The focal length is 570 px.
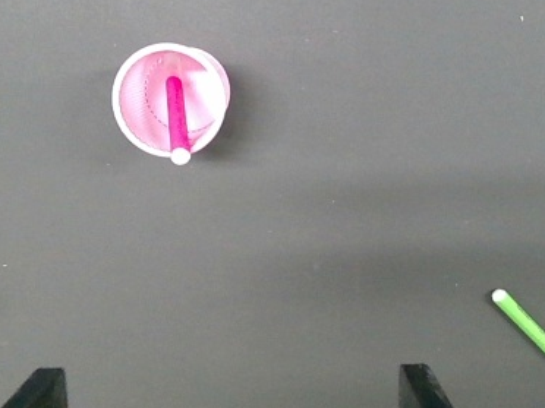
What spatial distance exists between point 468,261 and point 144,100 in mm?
362

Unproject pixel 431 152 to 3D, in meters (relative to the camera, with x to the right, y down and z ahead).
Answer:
(0.156, -0.051, 0.557)

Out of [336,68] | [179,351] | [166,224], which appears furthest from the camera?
[179,351]

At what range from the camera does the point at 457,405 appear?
0.64m

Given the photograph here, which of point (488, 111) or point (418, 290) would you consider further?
point (418, 290)

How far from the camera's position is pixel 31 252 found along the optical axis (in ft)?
1.93

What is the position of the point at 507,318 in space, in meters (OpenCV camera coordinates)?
(0.250, 0.121, 0.605)

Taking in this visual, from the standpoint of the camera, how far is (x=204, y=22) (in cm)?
52.5

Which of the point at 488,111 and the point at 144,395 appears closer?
the point at 488,111

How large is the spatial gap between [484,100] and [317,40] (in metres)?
0.17

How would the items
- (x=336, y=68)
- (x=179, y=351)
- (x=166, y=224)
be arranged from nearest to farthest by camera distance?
(x=336, y=68) → (x=166, y=224) → (x=179, y=351)

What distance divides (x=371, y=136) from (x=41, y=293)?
14.94 inches

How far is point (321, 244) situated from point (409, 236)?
0.295 feet

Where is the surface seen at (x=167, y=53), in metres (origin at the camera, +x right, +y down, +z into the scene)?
(-0.090, -0.129, 0.482)

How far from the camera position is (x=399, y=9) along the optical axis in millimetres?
520

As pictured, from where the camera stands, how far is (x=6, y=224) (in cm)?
58.0

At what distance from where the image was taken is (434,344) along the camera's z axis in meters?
0.61

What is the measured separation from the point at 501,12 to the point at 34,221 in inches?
19.69

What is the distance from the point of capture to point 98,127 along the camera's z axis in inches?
21.75

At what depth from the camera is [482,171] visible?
56.1 centimetres

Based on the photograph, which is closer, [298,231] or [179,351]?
[298,231]

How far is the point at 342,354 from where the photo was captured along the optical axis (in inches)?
24.36

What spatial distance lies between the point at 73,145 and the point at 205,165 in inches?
5.18
